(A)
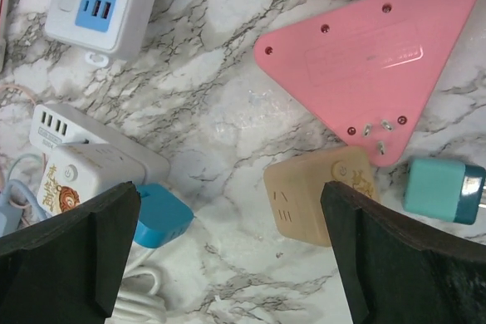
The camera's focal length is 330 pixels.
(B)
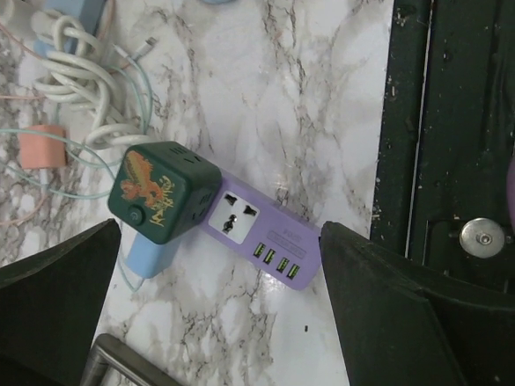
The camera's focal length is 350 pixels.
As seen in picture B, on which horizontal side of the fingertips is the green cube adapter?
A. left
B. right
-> A.
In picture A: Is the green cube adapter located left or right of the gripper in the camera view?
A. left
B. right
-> B.
